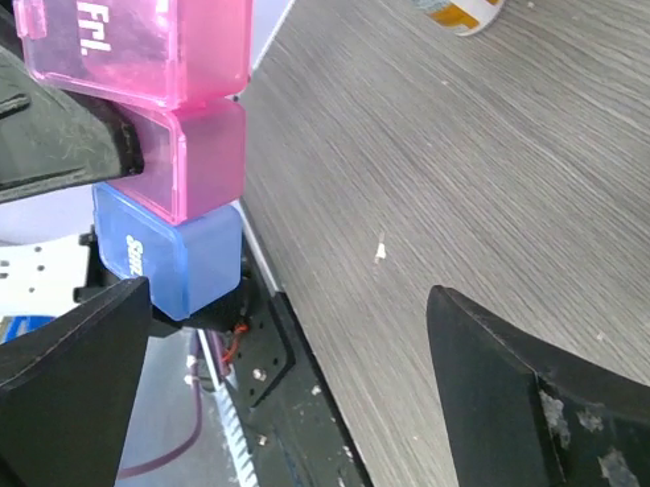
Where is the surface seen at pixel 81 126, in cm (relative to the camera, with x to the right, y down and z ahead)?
(-5.7, -2.8, 13.0)

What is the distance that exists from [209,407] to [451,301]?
0.47m

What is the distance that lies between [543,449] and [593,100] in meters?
0.28

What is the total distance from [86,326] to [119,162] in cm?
4.1

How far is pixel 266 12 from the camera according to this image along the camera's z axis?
25.80 inches

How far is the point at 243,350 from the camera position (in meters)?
0.51

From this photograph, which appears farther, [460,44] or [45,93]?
[460,44]

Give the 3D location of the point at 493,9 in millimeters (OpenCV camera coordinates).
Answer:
(109, -152, 372)

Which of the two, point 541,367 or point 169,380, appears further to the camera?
point 169,380

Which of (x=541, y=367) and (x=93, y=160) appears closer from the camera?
(x=541, y=367)

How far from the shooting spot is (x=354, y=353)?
1.368ft

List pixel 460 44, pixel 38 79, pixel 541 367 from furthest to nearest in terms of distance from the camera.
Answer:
pixel 460 44, pixel 38 79, pixel 541 367

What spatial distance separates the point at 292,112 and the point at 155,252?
0.43 metres

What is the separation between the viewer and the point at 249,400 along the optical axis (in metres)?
0.49

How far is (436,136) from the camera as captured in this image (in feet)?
1.31

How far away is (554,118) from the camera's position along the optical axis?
331 millimetres

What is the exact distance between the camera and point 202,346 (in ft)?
1.93

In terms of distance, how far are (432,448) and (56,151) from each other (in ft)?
0.94

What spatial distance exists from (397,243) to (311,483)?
0.18 metres

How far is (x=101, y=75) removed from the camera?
0.12m

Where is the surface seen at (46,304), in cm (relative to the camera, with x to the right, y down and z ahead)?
(-21.3, 4.6, 42.7)

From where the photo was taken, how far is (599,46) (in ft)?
1.04

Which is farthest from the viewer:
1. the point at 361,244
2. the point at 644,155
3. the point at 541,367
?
the point at 361,244
